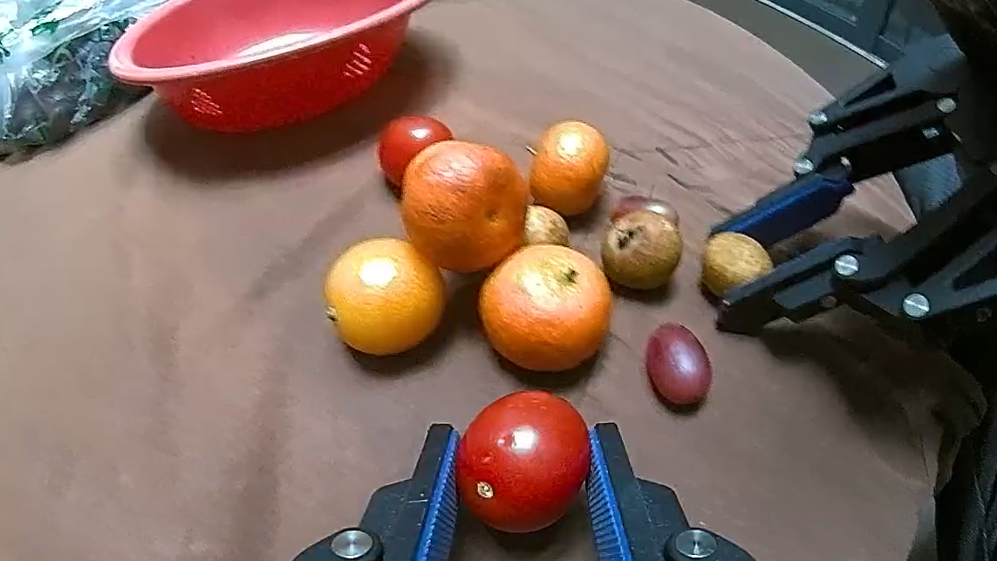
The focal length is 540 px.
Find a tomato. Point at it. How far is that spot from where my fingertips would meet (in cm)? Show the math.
Where the fingertips would meet: at (521, 447), depth ≈ 13.1 cm
Tomato: at (522, 461), depth ≈ 10.6 cm
Forward = object depth - fingertip depth = 10.6 - 13.1 = -2.5 cm
Right of the fingertips ≈ 0.0 cm
Down from the fingertips ≈ -0.4 cm
Total distance = sqrt(forward^2 + right^2 + down^2) = sqrt((-2.5)^2 + 0.0^2 + (-0.4)^2) = 2.5 cm
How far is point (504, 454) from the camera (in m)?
0.106
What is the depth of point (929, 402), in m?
0.161
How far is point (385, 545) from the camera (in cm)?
8.0
